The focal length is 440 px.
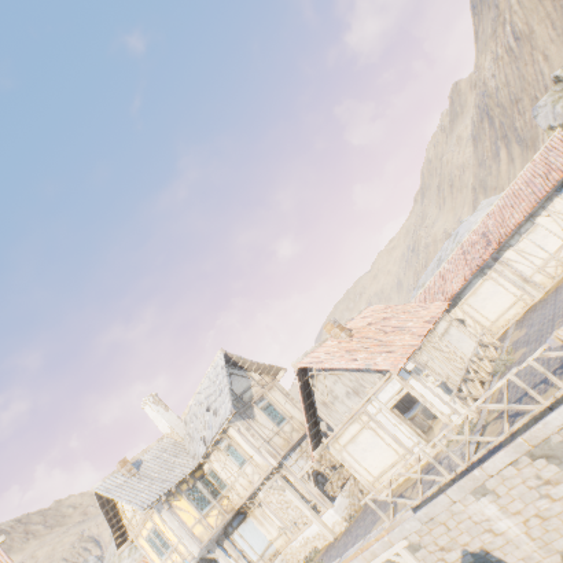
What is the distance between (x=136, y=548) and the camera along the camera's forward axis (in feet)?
185

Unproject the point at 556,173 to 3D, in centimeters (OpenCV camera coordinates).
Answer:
(1188, -463, 1960)

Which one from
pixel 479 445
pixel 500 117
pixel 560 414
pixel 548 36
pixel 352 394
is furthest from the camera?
pixel 500 117

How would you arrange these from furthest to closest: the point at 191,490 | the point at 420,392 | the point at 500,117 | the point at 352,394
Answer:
the point at 500,117 > the point at 191,490 > the point at 352,394 > the point at 420,392

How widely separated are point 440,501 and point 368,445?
17.6 feet

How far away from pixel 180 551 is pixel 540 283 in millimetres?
21370

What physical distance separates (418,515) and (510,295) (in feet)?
43.6

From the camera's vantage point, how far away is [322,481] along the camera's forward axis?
20883 mm

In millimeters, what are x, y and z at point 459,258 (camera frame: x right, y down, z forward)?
(9761, -1210, 24677)

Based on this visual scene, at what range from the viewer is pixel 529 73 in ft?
184

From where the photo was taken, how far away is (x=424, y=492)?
13872 millimetres

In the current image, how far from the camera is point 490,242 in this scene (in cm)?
2199

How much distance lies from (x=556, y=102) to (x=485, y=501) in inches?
1075

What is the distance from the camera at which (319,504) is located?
2011 centimetres

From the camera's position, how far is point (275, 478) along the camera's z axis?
67.1 ft

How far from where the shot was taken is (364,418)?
690 inches

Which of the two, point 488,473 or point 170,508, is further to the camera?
point 170,508

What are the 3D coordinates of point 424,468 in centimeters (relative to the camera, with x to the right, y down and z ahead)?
(513, 676, 1590)

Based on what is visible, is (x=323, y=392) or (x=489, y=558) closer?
(x=489, y=558)

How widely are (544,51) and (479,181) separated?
2778 cm

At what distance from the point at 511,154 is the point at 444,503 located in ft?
204

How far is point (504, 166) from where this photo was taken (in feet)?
213

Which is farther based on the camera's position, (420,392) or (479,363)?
(479,363)
